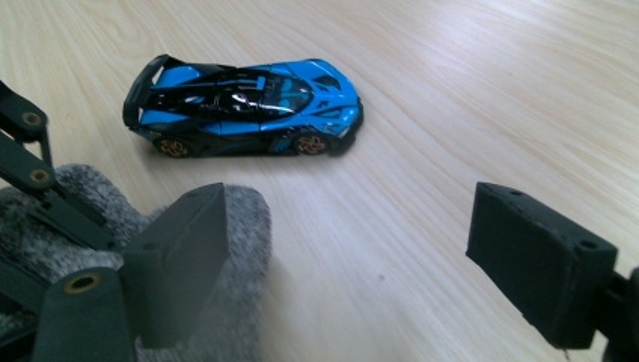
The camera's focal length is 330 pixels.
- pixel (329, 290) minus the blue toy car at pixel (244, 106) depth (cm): -3.1
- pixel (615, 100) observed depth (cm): 21.6
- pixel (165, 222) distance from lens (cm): 7.2
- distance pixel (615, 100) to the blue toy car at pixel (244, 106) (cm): 24.3
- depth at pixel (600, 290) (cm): 6.2
